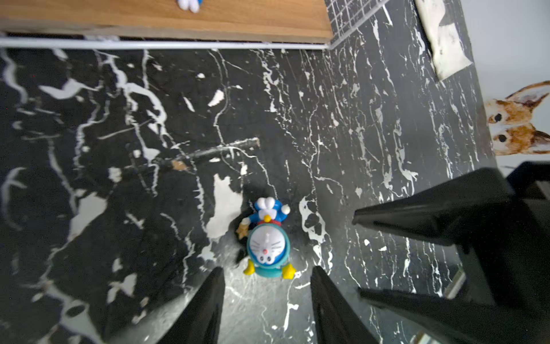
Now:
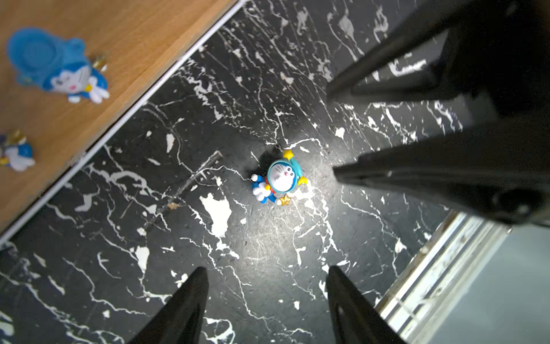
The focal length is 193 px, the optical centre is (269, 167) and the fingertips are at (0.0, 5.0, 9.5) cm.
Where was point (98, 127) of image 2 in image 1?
[160, 27]
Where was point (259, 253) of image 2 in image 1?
[246, 288]
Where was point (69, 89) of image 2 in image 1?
out of view
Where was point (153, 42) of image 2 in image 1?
[258, 13]
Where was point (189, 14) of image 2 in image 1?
[293, 20]
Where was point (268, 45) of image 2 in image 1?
[329, 87]
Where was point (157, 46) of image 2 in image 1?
[259, 18]
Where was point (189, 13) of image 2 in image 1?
[293, 20]
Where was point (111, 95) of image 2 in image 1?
[199, 14]
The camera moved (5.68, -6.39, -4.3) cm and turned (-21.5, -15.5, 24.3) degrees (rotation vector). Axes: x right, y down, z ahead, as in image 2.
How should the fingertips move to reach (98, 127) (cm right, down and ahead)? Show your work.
In image 1: (160, 27)
Lens distortion: small
Corrected for the turn = (160, 27) rotated by (21.5, 15.5, -24.3) degrees = (126, -16)
Shift in y = -16 - 127 = -143 px
Pixels from centre = -16 - 167 = -183 px
Depth = (focal length · move down - pixels from centre · move ahead) / shift = (193 · (-6.39) - (-183) · (-4.3)) / (-143) = (-1233.27 - 786.9) / (-143) = -2020.17 / (-143) = 14.1 cm
Right of the camera = (x - centre x) · depth / focal length = (98 - 269) · 14.1 / 193 = -12.5 cm
Down from the camera = (y - centre y) · depth / focal length = (127 - 167) · 14.1 / 193 = -2.9 cm
Offset = (right, down, depth) - fingertips = (-12.5, -2.9, 14.1) - (0.0, 5.0, 9.5) = (-12.5, -7.9, 4.6) cm
Between the fingers? no
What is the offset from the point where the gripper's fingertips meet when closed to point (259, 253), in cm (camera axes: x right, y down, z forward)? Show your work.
In image 1: (246, 288)
Lens distortion: small
Corrected for the turn = (246, 288) rotated by (21.5, 15.5, -24.3) degrees = (329, 195)
Shift in x = 329 - 259 = 70 px
Pixels from centre = 329 - 269 = 60 px
Depth = (focal length · move right - pixels from centre · move ahead) / shift = (193 · 5.68 - 60 · (-4.3)) / 70 = (1096.24 - (-258)) / 70 = 1354.24 / 70 = 19.3 cm
Right of the camera ≈ -1.0 cm
Down from the camera ≈ 8.0 cm
Offset = (right, down, depth) - fingertips = (-1.0, 8.0, 19.3) - (0.0, 5.0, 9.5) = (-1.0, 3.0, 9.8) cm
Between the fingers? no
